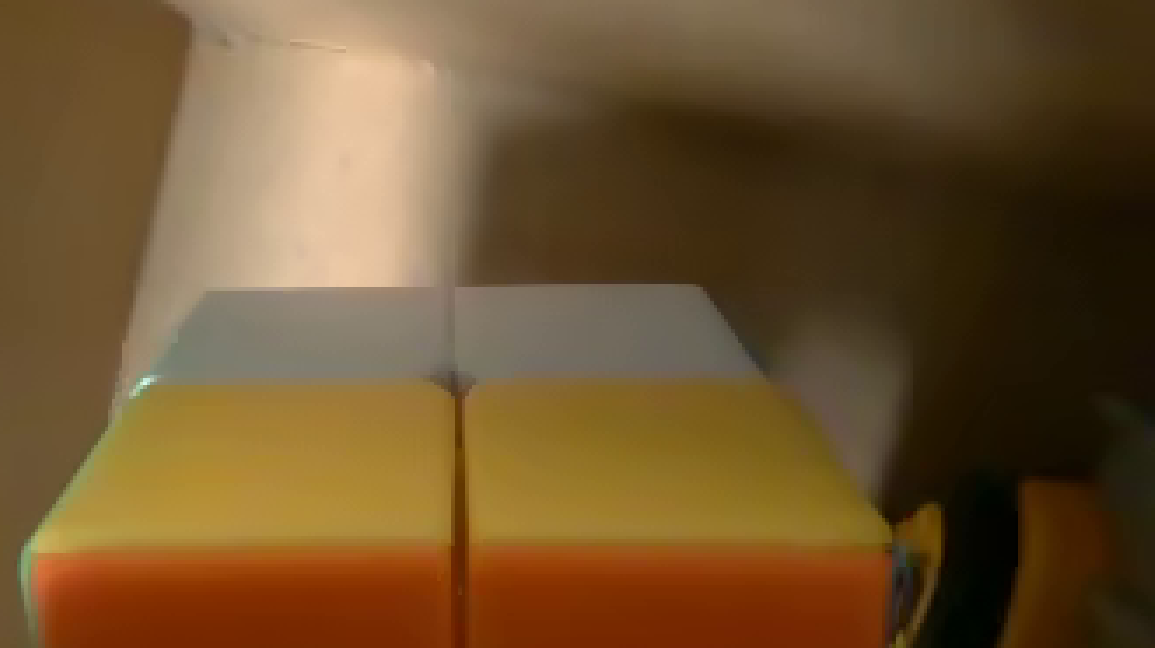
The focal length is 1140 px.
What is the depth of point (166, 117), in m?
0.165
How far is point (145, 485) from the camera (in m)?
0.070
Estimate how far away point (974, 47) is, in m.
0.089
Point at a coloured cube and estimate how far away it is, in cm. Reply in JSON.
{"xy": [680, 565], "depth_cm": 6.3}
